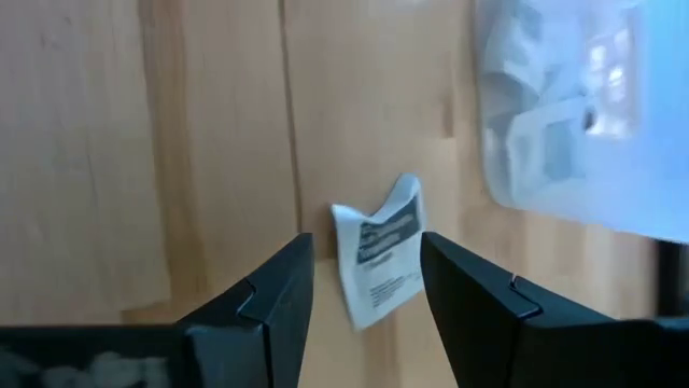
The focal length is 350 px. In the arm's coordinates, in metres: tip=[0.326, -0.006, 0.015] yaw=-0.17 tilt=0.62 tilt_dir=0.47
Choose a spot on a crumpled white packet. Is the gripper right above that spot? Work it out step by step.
Crumpled white packet: at (378, 253)
Where the gripper would land: (333, 240)
Offset right in the image ≈ 0.021 m
Offset up in the image ≈ -0.006 m
Image right, in the arm's axes = (cos(yaw), sin(yaw)) = (cos(-0.17), sin(-0.17)) = (0.986, -0.169)
Image up, in the arm's axes = (-sin(yaw), cos(yaw)) = (0.169, 0.986)
Move = offset right × image right + offset up × image up = 0.021 × (0.986, -0.169) + (-0.006) × (0.169, 0.986) = (0.020, -0.009) m
Goal = tip + move = (0.326, -0.006) + (0.020, -0.009) = (0.346, -0.015) m
Length of the move = √(0.020² + (-0.009)²) = 0.022 m
Lined up (within 0.02 m)? 0.022 ≥ 0.02, so no
